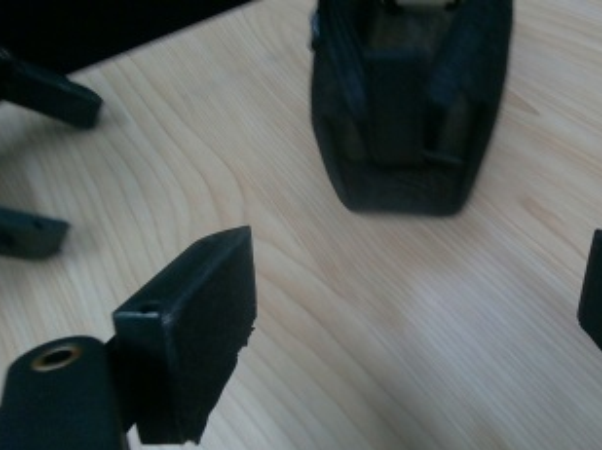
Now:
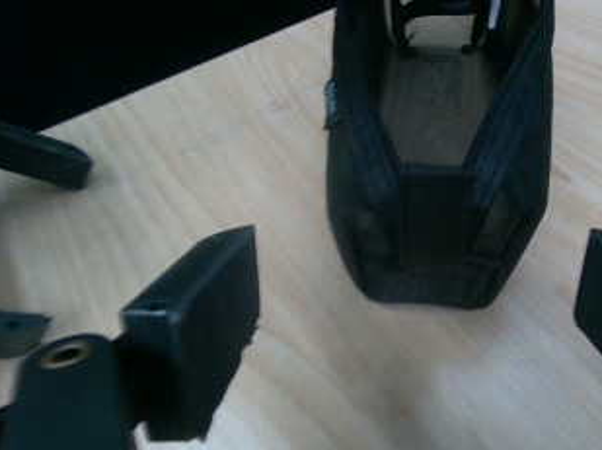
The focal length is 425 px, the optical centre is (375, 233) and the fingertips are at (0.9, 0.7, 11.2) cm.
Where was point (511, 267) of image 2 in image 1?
[475, 170]
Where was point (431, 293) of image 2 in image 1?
[404, 200]
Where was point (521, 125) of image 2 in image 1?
[478, 35]
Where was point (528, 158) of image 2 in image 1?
[485, 60]
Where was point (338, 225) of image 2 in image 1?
[319, 124]
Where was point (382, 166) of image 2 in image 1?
[357, 71]
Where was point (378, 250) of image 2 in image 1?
[355, 153]
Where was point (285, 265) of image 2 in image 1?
[277, 186]
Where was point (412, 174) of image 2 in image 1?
[374, 58]
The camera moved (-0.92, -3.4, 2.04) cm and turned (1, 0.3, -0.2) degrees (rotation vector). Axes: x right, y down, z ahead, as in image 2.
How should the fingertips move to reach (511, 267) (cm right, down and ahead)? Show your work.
In image 1: (475, 170)
Lens distortion: small
Corrected for the turn = (475, 170) rotated by (-1, -0.3, 0.2) degrees = (473, 178)
Parallax in y = 178 − 267 = -89 px
Pixels from centre = 178 − 233 = -55 px
Depth = (focal length × move down − pixels from centre × move ahead) ÷ parallax = (425 × (-3.4) − (-55) × 2.04) ÷ (-89) = (-1445 − (-112.2)) ÷ (-89) = -1332.8 ÷ (-89) = 15.0 cm
Right of the camera = (x − centre x) × depth ÷ focal length = (511 − 375) × 15.0 ÷ 425 = 4.8 cm
Down from the camera = (y − centre y) × depth ÷ focal length = (267 − 233) × 15.0 ÷ 425 = 1.2 cm
Offset = (right, down, depth) − fingertips = (4.8, 1.2, 15.0) − (0.9, 0.7, 11.2) = (3.9, 0.5, 3.8) cm
Between the fingers? no
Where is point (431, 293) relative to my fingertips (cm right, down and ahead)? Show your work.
In image 1: (404, 200)
Lens distortion: small
Corrected for the turn = (404, 200) rotated by (-1, -0.3, 0.2) degrees = (402, 208)
Parallax in y = 208 − 293 = -85 px
Pixels from centre = 208 − 233 = -25 px
Depth = (focal length × move down − pixels from centre × move ahead) ÷ parallax = (425 × (-3.4) − (-25) × 2.04) ÷ (-85) = (-1445 − (-51)) ÷ (-85) = -1394 ÷ (-85) = 16.4 cm
Right of the camera = (x − centre x) × depth ÷ focal length = (431 − 375) × 16.4 ÷ 425 = 2.2 cm
Down from the camera = (y − centre y) × depth ÷ focal length = (293 − 233) × 16.4 ÷ 425 = 2.3 cm
Offset = (right, down, depth) − fingertips = (2.2, 2.3, 16.4) − (0.9, 0.7, 11.2) = (1.3, 1.6, 5.2) cm
Between the fingers? no
